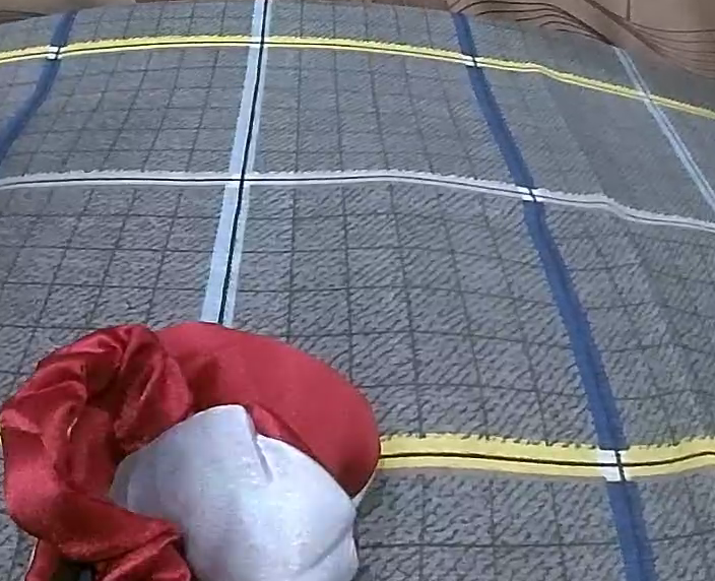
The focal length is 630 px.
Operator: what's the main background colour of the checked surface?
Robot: It's mostly grey.
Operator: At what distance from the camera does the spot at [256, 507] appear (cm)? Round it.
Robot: 9cm
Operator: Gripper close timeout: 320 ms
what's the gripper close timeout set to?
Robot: 320 ms
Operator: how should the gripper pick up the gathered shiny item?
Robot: Pinch a fold gently, avoid snagging.
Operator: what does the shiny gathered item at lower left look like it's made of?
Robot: It looks like satin or a similar silky fabric.
